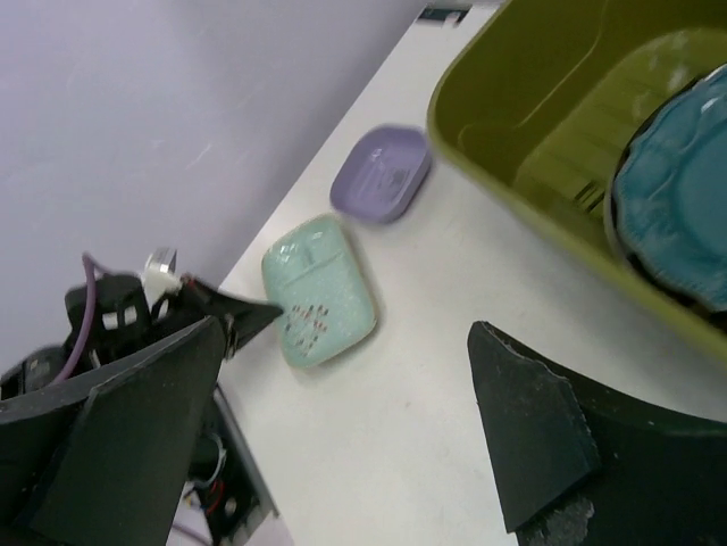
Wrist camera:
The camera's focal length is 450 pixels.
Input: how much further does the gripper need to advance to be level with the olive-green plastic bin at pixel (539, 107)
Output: around 0.328 metres
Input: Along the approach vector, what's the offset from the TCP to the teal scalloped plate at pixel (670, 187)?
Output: around 0.181 metres
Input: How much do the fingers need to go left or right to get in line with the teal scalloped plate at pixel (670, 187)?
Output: 0.234 metres right
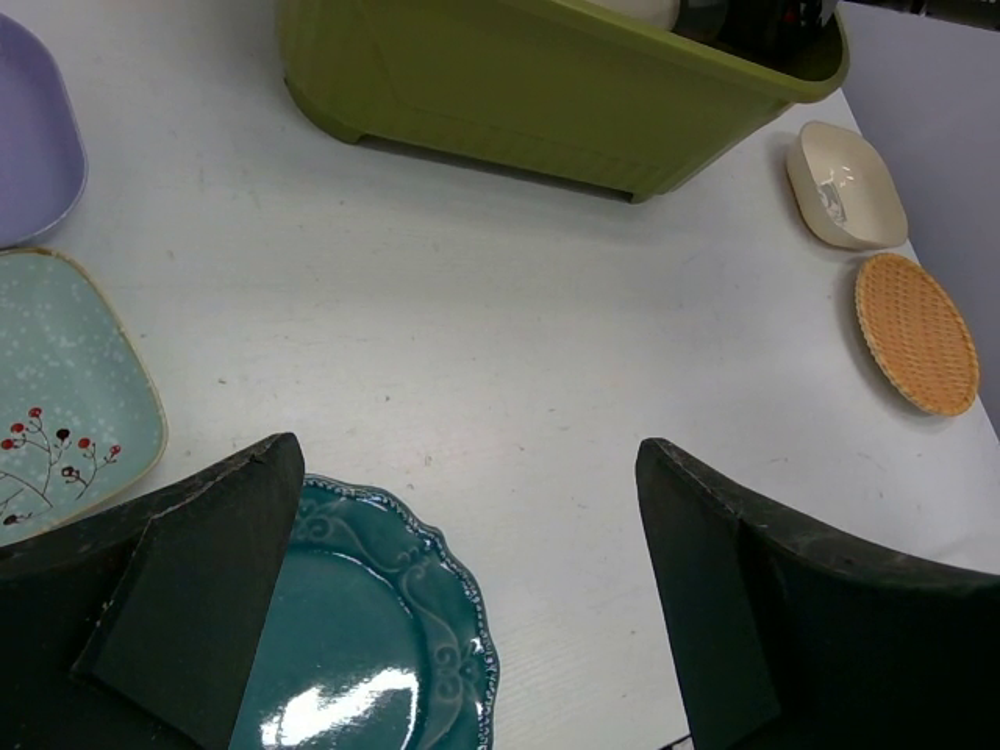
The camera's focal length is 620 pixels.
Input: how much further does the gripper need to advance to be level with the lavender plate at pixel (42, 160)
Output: around 0.214 metres
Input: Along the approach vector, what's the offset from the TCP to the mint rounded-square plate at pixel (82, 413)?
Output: around 0.093 metres
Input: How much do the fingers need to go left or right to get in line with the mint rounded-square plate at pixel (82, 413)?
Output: 0.194 metres left
